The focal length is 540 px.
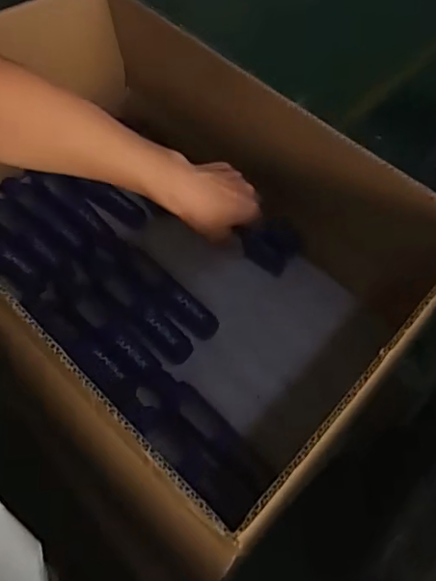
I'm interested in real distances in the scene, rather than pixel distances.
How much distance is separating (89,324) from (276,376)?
22.5 cm

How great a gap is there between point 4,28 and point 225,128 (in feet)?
1.072

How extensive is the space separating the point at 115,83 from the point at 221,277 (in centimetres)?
36.0

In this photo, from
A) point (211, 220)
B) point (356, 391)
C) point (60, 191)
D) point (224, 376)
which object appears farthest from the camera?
point (60, 191)

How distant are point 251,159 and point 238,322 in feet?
0.692

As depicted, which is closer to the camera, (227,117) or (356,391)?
(356,391)

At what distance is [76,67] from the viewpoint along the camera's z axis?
772 millimetres

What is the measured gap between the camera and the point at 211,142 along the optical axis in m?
0.730

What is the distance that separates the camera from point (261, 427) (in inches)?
24.17

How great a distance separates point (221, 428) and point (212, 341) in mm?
102

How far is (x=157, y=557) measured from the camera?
2.727 ft

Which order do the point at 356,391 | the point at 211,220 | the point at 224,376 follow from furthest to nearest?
the point at 224,376 > the point at 211,220 > the point at 356,391

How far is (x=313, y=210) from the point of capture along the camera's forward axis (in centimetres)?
66.2

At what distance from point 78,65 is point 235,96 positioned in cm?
29.8

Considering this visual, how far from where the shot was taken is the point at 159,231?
711 mm

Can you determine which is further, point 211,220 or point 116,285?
point 116,285

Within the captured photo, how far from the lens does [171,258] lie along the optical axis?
2.228 ft

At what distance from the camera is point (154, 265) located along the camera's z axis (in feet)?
2.204

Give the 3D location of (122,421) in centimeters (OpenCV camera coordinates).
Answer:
(-6.0, 8.2, 36.5)

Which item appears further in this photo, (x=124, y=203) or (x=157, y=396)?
(x=124, y=203)

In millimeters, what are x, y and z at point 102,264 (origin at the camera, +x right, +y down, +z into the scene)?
(-141, -34, 679)

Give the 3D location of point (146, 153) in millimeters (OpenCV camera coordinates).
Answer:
(-67, -129, 500)

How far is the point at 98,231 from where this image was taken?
689 mm
